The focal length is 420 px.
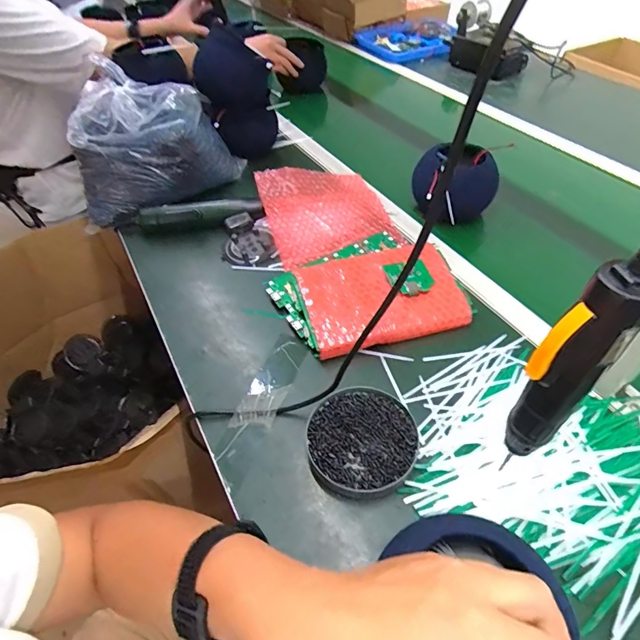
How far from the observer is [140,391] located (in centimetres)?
111.9

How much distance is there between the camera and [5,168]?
46.82 inches

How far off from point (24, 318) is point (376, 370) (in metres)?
0.983

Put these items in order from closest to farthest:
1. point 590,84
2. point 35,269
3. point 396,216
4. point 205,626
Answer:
point 205,626, point 396,216, point 35,269, point 590,84

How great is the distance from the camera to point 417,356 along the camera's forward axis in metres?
0.517

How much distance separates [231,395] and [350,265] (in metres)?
0.229

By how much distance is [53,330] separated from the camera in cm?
109.8

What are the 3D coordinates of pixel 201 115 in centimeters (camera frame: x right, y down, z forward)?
(-19.8, -34.1, 70.4)

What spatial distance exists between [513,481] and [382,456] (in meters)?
0.123

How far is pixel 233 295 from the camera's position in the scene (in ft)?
1.982

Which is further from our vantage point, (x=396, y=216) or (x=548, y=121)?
(x=548, y=121)

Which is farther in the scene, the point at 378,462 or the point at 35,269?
the point at 35,269

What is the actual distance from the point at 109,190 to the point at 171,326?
0.312m

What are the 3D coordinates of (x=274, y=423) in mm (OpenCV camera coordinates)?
(-51, 114, 468)

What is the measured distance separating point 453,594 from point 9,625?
0.282 metres

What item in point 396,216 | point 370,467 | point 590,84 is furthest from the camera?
point 590,84

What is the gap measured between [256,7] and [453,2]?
78.6 cm

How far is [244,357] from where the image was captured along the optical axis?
1.732 feet

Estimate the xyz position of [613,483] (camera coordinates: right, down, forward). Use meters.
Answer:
(0.276, 0.154, 0.398)

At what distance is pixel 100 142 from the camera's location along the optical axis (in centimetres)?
72.1

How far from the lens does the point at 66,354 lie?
112.9cm

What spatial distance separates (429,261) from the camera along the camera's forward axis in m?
0.576

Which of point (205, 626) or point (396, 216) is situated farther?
point (396, 216)
